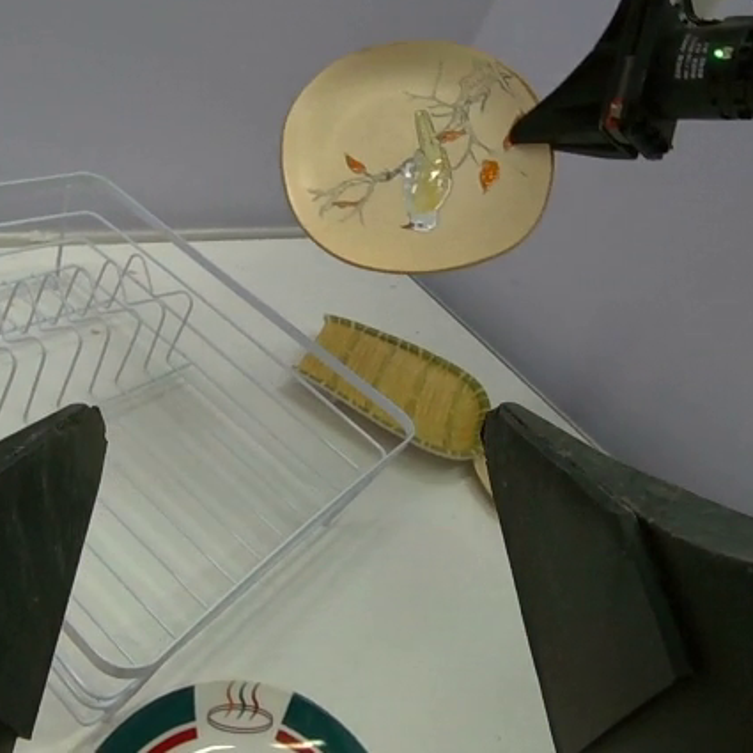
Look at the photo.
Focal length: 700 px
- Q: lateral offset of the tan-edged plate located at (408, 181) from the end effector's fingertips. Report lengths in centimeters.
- right by 7.2 cm
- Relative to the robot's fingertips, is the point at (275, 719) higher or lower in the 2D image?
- lower
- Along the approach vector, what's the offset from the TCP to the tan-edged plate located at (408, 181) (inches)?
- 13.0 in
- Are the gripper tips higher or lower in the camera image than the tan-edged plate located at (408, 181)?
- lower
